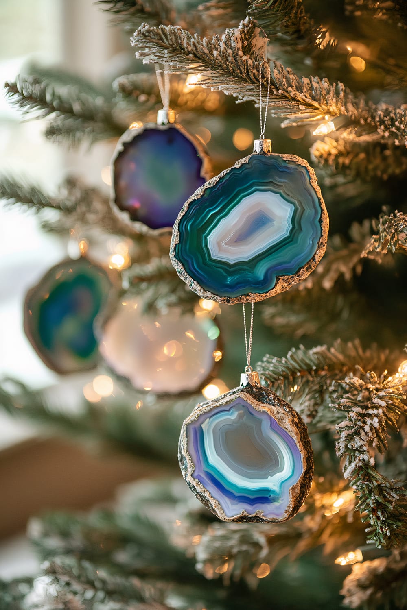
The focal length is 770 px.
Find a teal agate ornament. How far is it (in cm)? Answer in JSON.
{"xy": [252, 229], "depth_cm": 35.2}
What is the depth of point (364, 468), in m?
0.326
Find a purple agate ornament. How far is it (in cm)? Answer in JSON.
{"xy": [248, 456], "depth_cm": 35.7}
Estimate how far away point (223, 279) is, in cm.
35.3
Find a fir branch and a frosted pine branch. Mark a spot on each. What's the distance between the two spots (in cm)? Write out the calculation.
Fir branch: pixel (243, 70), depth ≈ 34.6 cm
Frosted pine branch: pixel (316, 374), depth ≈ 37.8 cm
Offset in the image plane ≈ 14.5 cm
Depth offset = 37.8 - 34.6 = 3.2 cm
Straight-line distance = √(offset in the image plane² + depth offset²) = √(14.5² + 3.2²) = 14.8 cm
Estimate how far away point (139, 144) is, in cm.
44.3
